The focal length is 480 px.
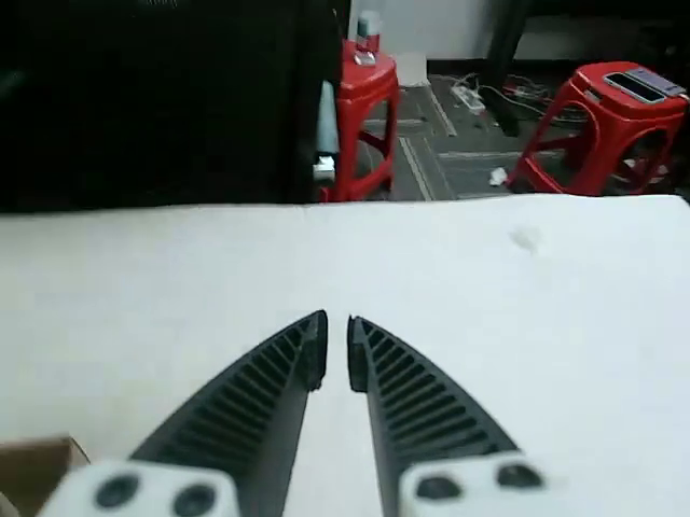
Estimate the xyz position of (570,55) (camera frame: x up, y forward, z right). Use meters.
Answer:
(0.978, 2.341, 1.039)

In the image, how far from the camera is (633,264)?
0.463 m

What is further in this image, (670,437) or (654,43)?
(654,43)

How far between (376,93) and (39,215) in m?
1.160

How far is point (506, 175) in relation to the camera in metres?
1.863

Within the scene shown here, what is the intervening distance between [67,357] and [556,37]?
8.181ft

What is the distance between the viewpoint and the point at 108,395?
0.311 meters

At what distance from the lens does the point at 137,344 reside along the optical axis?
0.340 m

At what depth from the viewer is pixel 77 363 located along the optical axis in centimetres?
32.4

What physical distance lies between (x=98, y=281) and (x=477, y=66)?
2.300 metres

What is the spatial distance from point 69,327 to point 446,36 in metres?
2.223

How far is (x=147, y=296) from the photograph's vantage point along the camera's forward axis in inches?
14.54

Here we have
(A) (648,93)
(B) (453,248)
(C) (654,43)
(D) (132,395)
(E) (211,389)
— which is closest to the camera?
(E) (211,389)

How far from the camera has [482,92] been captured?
7.587 feet

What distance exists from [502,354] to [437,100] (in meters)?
2.008

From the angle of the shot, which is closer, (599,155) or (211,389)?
(211,389)

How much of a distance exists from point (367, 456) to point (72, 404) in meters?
0.187

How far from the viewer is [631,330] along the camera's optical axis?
40.8 cm

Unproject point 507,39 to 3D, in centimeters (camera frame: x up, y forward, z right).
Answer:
(96.1, 213.2, 66.8)

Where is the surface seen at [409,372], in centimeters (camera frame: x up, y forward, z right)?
(-2.5, 10.9, 1.2)

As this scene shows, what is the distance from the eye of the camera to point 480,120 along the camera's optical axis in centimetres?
212.4

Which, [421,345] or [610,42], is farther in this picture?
[610,42]

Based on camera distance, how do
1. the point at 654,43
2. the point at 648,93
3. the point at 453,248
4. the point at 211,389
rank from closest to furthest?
the point at 211,389 → the point at 453,248 → the point at 648,93 → the point at 654,43
